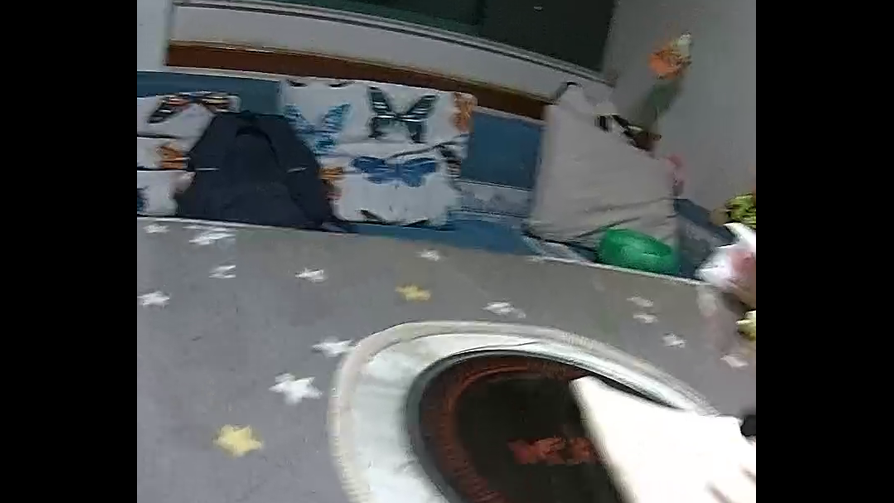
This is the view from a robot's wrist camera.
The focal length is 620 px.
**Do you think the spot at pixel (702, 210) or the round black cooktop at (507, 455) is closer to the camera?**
the round black cooktop at (507, 455)

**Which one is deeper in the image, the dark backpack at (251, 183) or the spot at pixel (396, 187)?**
the spot at pixel (396, 187)

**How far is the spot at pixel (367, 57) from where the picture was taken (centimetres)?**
about 251 cm

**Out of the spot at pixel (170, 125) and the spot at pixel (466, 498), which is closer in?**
the spot at pixel (466, 498)

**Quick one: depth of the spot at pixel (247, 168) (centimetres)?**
about 150 cm

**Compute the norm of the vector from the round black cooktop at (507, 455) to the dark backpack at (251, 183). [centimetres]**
about 131 cm

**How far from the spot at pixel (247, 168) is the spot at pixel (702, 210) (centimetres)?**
about 170 cm

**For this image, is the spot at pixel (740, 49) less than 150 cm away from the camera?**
no

